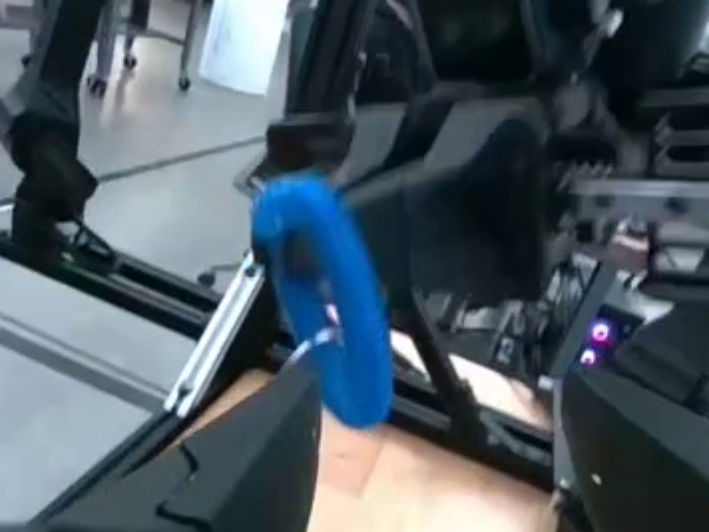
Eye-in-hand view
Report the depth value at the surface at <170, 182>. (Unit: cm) 379.0 centimeters
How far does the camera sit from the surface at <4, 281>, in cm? 227.0 centimeters
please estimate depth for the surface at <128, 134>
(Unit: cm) 429.9 centimeters
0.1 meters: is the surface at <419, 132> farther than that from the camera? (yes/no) yes
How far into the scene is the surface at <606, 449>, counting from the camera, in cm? 8.7 centimeters
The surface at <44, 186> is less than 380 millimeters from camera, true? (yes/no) no
